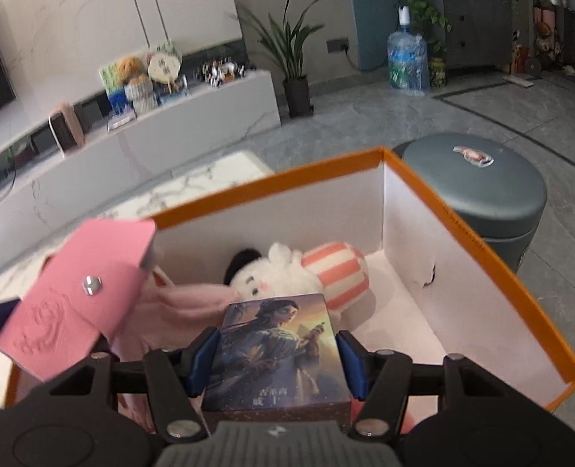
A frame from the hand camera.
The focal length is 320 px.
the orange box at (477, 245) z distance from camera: 15 cm
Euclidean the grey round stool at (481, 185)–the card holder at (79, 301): 44 cm
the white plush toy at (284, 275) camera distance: 21 cm
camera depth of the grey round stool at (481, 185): 37 cm
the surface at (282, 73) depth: 170 cm
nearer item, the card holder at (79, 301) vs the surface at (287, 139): the card holder at (79, 301)
